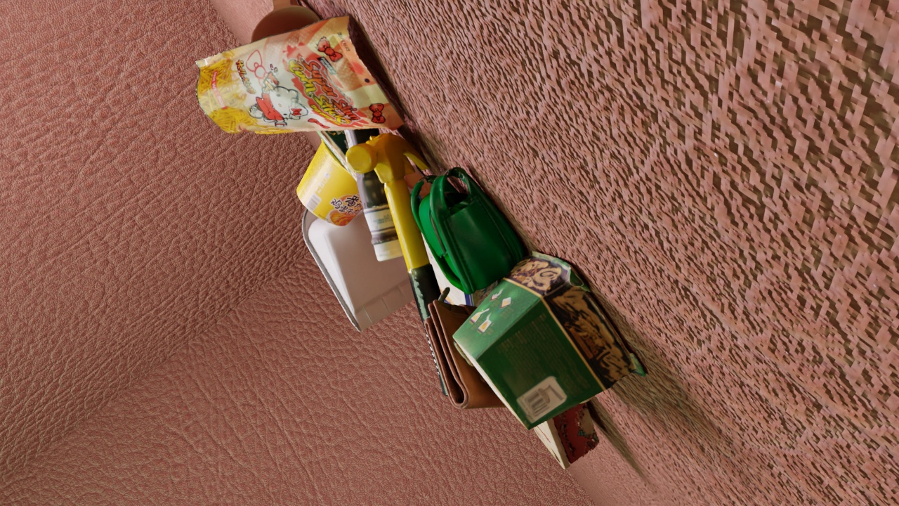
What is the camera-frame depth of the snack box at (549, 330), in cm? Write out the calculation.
Edge pixels: (500, 280), (585, 402)
True size parallel to the image plane: about 12.5 cm
Apparent size = sqrt((585 - 500)^2 + (402 - 280)^2) = 149 px
Focal length: about 640 px
Depth = focal length * true size / apparent size = 640 * 12.5 / 149 = 53.7 cm
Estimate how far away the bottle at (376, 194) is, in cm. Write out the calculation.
Edge pixels: (360, 129), (386, 260)
True size parallel to the image plane: about 15.5 cm
Apparent size = sqrt((386 - 360)^2 + (260 - 129)^2) = 134 px
Depth = focal length * true size / apparent size = 640 * 15.5 / 134 = 74.0 cm
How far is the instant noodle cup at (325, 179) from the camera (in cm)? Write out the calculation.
Edge pixels: (313, 155), (360, 212)
True size parallel to the image plane: about 12.8 cm
Apparent size = sqrt((360 - 313)^2 + (212 - 155)^2) = 74 px
Depth = focal length * true size / apparent size = 640 * 12.8 / 74 = 110.7 cm
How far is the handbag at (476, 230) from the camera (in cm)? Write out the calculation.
Edge pixels: (429, 176), (498, 280)
True size parallel to the image plane: about 12.2 cm
Apparent size = sqrt((498 - 429)^2 + (280 - 176)^2) = 125 px
Depth = focal length * true size / apparent size = 640 * 12.2 / 125 = 62.5 cm
